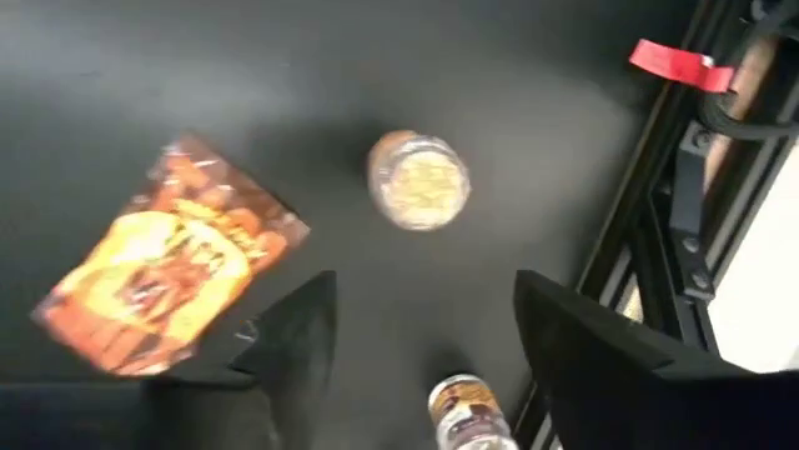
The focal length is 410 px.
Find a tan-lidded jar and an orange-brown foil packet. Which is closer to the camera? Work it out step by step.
Tan-lidded jar: at (418, 179), depth ≈ 16.8 cm
Orange-brown foil packet: at (169, 275), depth ≈ 21.5 cm
Depths: 16.8 < 21.5
Answer: tan-lidded jar
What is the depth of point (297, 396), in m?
0.073
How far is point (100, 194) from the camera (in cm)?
20.8
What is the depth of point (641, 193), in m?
0.238
